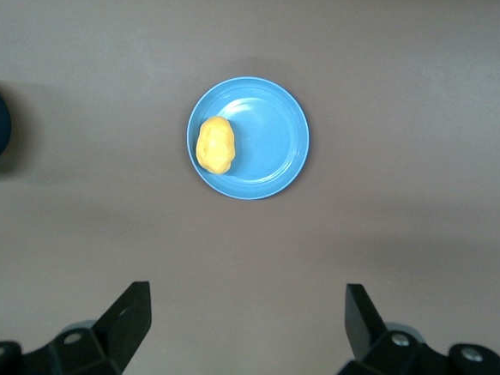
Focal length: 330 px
### how far r the fingers from the potato seen at (215,144)
Roughly is fine.
37 centimetres

